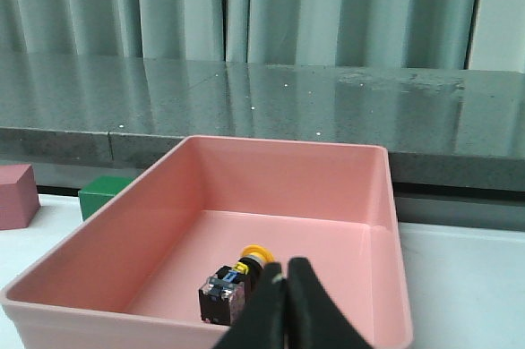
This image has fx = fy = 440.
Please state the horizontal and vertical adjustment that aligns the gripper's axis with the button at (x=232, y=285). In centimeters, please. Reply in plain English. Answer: The sideways and vertical offset from the gripper's axis to the button at (x=232, y=285) is 4.7 centimeters to the left and 14.3 centimeters down.
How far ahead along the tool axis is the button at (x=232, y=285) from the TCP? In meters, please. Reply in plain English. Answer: Moving straight along its axis, the tool tip reaches the level of the button at (x=232, y=285) after 0.209 meters.
